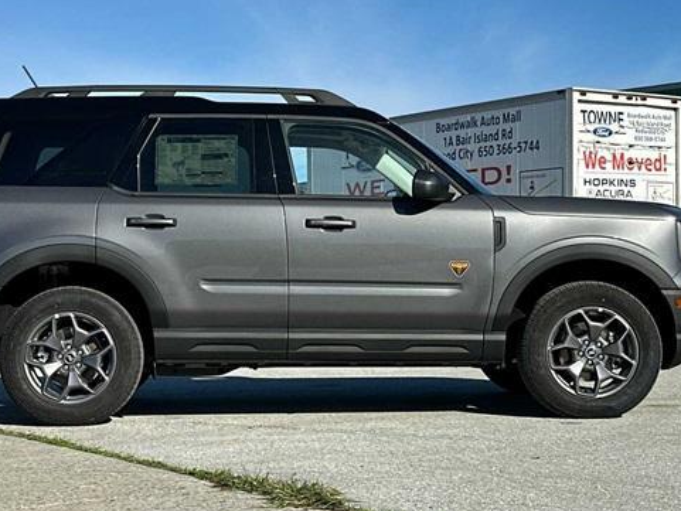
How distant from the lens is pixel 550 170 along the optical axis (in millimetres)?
18112

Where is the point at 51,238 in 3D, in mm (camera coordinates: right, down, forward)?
(-1724, -101, 6225)

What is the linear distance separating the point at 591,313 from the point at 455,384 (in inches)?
94.9

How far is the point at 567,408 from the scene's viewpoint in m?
6.52

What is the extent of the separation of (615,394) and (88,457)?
327 cm

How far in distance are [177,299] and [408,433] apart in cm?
159

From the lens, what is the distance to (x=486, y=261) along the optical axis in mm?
6479

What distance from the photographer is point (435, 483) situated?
4572 mm

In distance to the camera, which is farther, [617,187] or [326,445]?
[617,187]

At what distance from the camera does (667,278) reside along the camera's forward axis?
6.60 m

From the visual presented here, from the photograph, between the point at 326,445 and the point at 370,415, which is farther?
the point at 370,415

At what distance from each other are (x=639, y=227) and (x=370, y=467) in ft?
8.82

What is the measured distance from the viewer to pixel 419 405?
23.9 ft

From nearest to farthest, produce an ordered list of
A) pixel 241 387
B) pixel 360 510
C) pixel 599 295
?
1. pixel 360 510
2. pixel 599 295
3. pixel 241 387

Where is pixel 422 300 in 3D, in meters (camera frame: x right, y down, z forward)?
(0.50, 0.28, 6.41)

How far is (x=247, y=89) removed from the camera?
6833 millimetres

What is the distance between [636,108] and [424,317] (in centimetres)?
1349

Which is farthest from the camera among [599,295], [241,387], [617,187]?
[617,187]

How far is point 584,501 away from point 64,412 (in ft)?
10.6

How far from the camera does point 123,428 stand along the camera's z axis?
20.3 ft

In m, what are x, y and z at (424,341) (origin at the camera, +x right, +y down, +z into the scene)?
(0.51, 0.53, 6.43)

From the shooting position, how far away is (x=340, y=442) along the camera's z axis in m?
5.64
